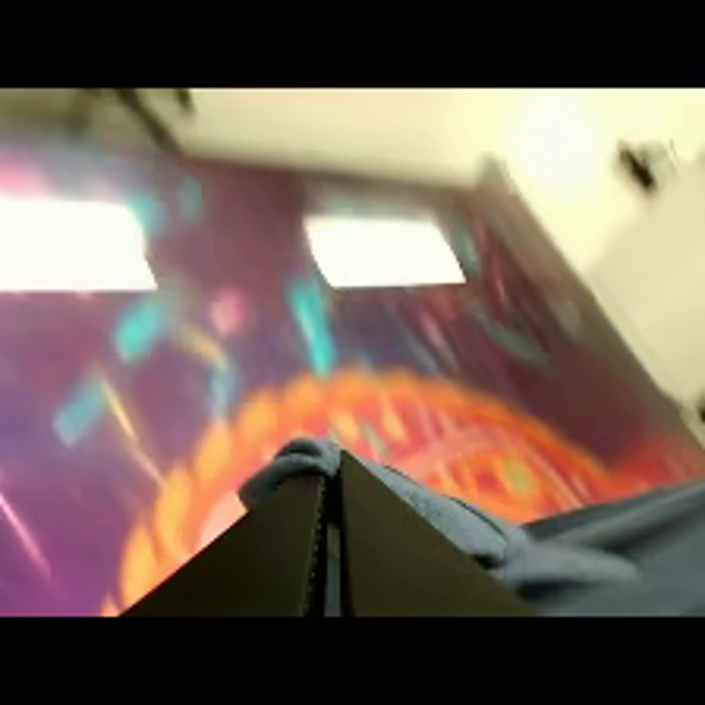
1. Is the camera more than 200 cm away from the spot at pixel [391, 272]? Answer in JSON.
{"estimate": false}
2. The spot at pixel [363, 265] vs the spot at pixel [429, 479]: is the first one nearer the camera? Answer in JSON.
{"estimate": false}
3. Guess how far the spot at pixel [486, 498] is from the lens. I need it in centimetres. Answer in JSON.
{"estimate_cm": 87.4}
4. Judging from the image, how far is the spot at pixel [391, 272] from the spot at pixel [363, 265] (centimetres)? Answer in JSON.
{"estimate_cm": 4.9}
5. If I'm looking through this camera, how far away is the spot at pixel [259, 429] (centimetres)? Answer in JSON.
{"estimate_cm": 77.9}
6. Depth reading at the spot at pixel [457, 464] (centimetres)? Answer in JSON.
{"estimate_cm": 88.8}
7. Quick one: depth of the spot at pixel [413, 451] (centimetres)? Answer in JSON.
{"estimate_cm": 86.8}
